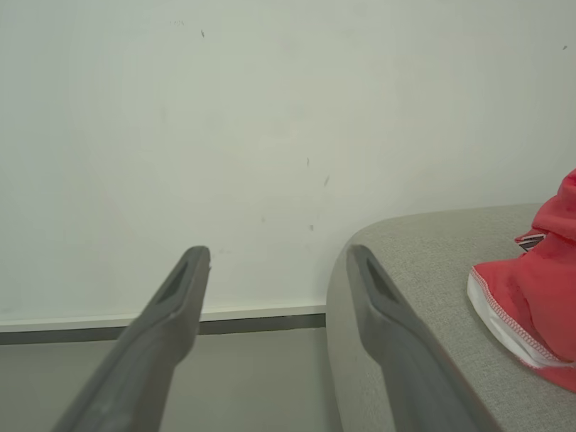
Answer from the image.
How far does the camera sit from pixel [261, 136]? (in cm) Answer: 58.3 centimetres
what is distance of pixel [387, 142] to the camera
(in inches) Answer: 22.9 inches
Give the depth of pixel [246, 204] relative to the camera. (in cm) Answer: 63.0 centimetres
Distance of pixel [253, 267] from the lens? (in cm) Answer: 68.3 centimetres
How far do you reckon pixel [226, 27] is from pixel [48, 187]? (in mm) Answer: 418 millimetres
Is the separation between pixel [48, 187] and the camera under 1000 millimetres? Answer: yes
